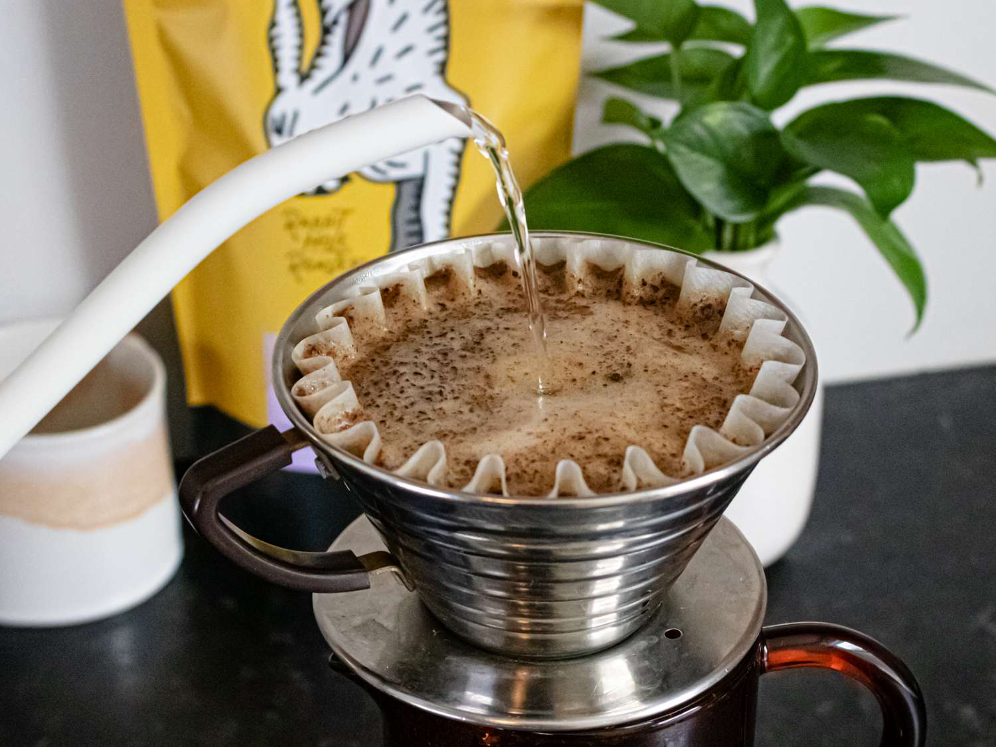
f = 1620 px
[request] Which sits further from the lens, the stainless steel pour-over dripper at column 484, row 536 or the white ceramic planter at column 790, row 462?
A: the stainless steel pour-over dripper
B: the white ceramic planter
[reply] B
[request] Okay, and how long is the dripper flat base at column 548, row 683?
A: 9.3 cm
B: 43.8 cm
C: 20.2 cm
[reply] A
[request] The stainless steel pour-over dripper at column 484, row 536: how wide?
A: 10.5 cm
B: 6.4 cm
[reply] A
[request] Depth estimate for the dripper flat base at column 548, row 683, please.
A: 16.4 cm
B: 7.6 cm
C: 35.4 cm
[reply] C
